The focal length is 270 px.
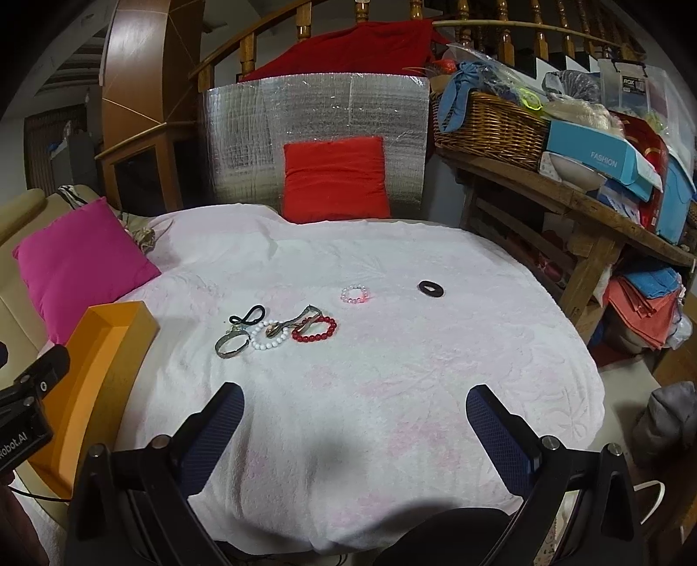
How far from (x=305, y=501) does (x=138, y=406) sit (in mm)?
281

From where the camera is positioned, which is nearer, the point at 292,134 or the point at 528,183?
the point at 528,183

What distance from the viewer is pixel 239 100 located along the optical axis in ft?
2.681

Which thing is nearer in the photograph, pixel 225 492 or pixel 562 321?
pixel 225 492

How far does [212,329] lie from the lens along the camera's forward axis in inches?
16.75

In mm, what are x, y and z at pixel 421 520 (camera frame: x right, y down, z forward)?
(70, 220, 204)

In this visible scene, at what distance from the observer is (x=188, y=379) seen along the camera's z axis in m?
0.331

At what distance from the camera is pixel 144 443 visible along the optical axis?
245 millimetres

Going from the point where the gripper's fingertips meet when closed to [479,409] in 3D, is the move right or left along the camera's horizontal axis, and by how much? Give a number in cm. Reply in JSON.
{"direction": "right", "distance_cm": 5.0}

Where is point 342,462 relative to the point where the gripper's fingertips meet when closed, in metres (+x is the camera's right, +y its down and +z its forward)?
(-0.012, 0.134, 0.130)

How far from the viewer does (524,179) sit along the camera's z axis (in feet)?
1.674

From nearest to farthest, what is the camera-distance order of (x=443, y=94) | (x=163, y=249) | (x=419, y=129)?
(x=443, y=94) → (x=163, y=249) → (x=419, y=129)

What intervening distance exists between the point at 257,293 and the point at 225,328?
0.329 feet

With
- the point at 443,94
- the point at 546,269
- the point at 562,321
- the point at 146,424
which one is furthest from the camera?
the point at 546,269

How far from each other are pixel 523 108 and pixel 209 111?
3.986 ft

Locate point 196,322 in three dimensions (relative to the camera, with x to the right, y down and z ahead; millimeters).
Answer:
(-290, 29, 436)

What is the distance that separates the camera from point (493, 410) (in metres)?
0.084

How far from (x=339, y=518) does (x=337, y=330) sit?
0.274m

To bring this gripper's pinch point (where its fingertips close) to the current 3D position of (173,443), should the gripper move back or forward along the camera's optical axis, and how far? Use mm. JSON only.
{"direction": "back", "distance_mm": 67}

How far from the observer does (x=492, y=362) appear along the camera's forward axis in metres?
0.363

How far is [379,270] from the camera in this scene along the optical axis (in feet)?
1.856

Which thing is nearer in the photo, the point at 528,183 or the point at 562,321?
the point at 562,321

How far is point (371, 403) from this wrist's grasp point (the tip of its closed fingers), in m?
0.206

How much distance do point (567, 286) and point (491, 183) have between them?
69.8cm

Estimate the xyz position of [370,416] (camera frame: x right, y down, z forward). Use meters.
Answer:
(0.022, 0.132, 0.302)

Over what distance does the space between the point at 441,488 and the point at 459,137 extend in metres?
0.909

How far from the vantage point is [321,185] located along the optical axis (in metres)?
0.933
